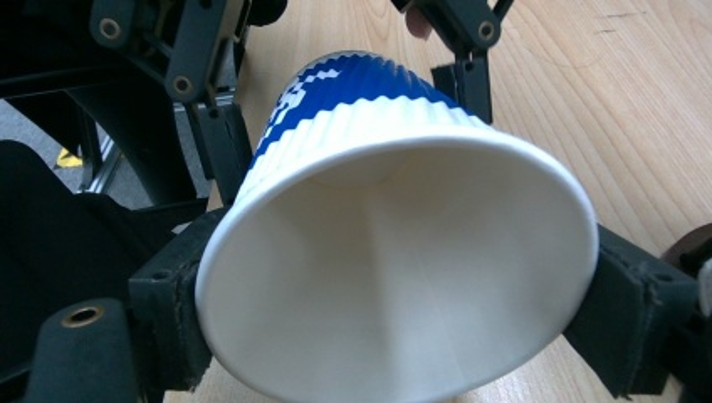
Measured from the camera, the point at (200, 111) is eleven centimetres away.
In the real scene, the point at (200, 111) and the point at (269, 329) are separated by seven centimetres, point to point.
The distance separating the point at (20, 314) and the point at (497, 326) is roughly twenty-four centimetres.
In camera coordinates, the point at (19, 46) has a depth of twenty-nine centimetres.
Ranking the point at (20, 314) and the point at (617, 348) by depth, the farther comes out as the point at (20, 314).
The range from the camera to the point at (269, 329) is eight centimetres.
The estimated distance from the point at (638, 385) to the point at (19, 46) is forty-two centimetres.
